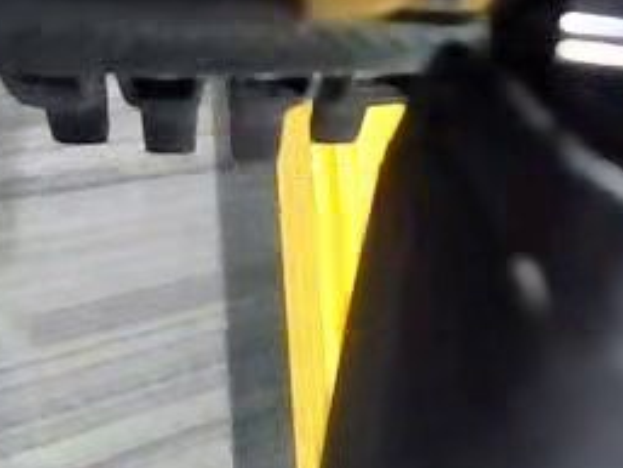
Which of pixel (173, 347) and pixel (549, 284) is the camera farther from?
pixel (173, 347)
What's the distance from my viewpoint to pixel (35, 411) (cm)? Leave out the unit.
64.2
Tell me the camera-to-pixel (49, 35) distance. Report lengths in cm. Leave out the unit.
6.5
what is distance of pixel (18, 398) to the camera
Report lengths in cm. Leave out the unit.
63.0
